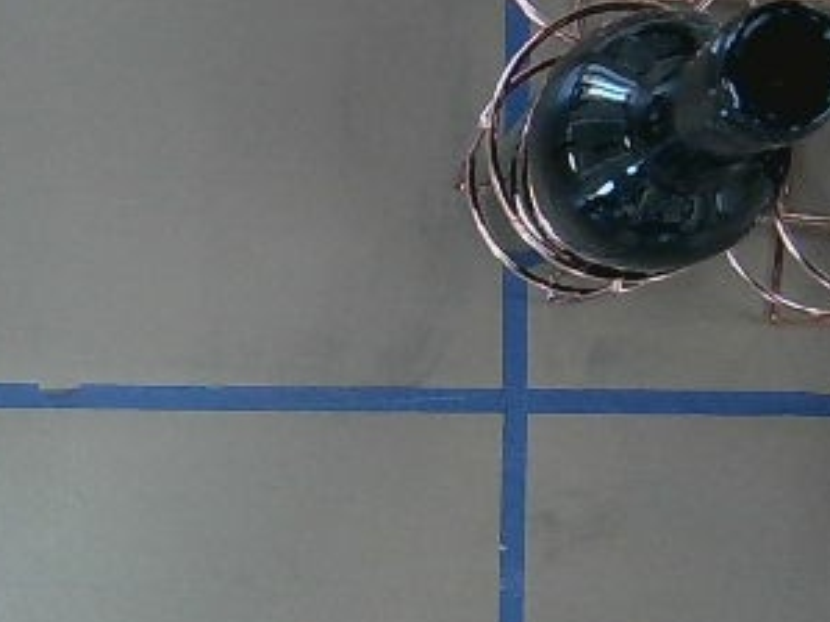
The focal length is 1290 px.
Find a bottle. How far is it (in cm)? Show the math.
Position in the image: (664, 126)
Endpoints: (573, 52), (781, 186)
Size in the image = sqrt((781 - 573)^2 + (186 - 52)^2) = 247 px
Physical size: about 6.6 cm
Distance from the camera = focal length * physical size / size in the image = 1290 * 6.6 / 247 = 34.5 cm
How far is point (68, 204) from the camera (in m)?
0.51
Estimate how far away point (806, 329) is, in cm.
51.1
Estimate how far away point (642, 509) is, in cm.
51.2
